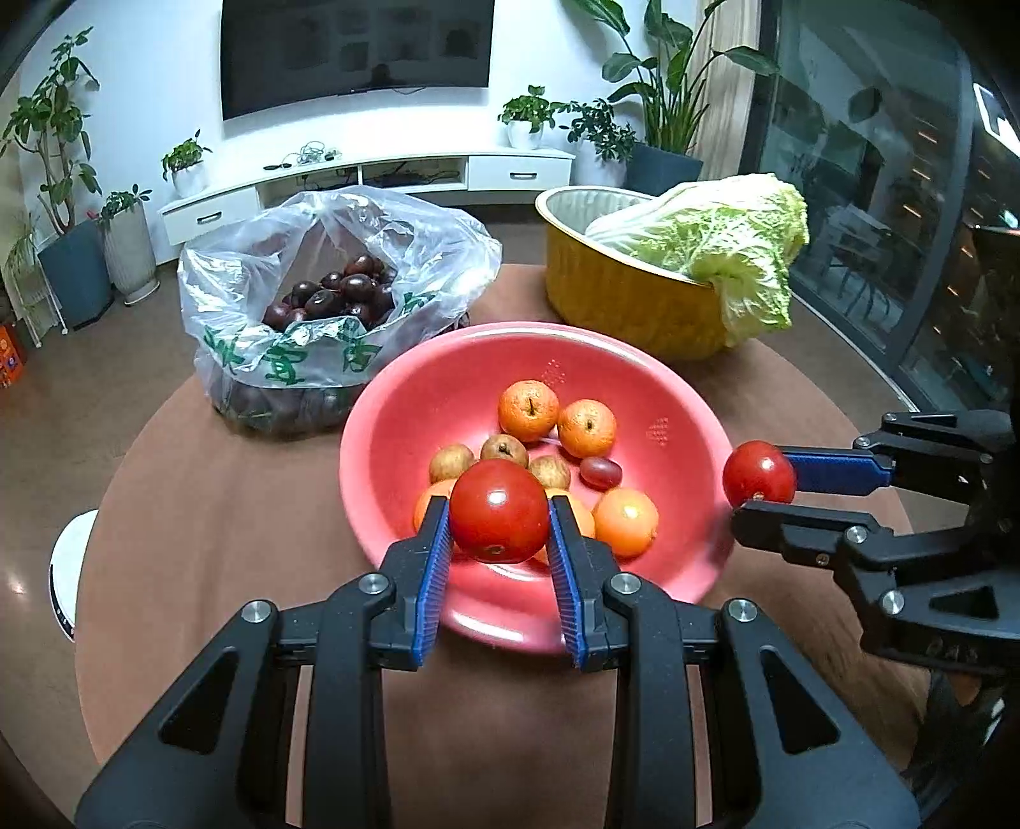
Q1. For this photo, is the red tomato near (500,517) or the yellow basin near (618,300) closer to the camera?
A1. The red tomato.

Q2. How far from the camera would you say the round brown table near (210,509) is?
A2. ~19.5 cm.

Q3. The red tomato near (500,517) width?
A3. ~2.8 cm.

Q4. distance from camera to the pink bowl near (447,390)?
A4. ~23.6 cm.

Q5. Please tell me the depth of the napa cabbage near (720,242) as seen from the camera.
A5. ~21.6 cm.

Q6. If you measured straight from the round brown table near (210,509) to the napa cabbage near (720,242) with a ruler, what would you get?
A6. ~37.4 cm.

